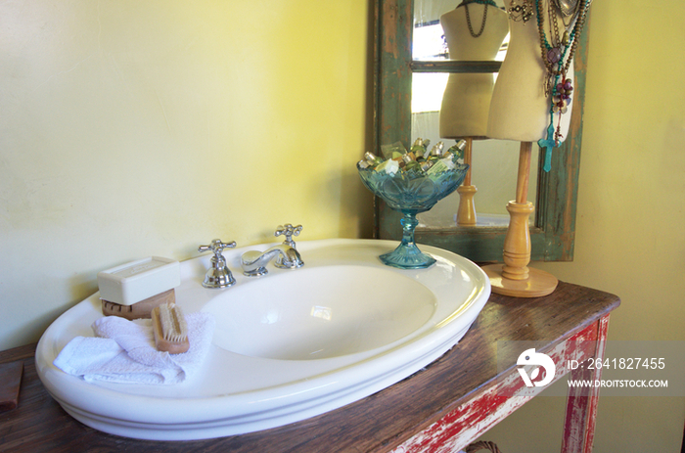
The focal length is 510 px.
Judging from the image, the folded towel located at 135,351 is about six inches long.
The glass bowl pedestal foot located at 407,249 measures four inches across.
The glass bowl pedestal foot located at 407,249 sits thirty-four inches from the camera.
